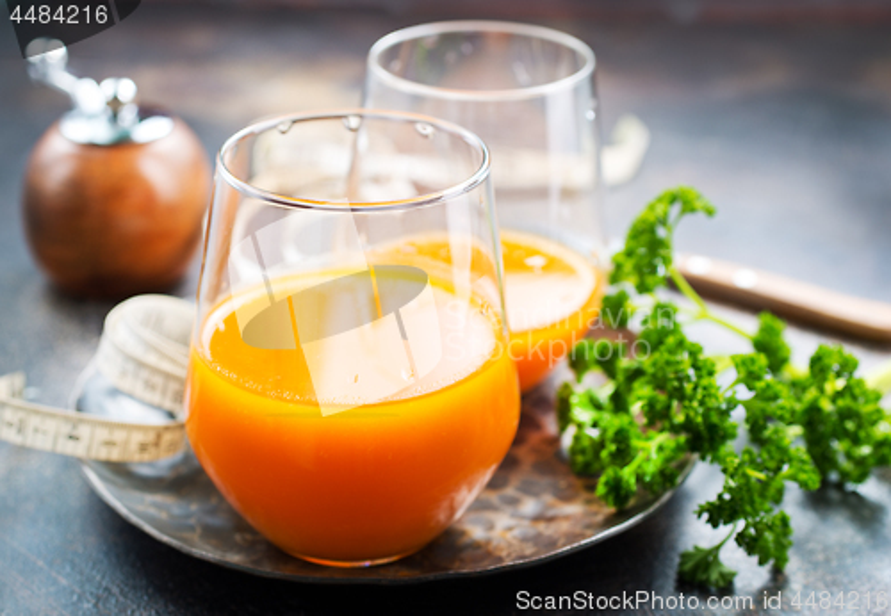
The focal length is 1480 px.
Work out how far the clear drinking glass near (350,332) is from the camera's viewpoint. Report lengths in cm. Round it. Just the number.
37
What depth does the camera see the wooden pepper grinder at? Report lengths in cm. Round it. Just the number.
55
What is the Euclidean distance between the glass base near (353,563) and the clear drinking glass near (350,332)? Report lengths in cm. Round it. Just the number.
7
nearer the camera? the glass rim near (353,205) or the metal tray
glass rim
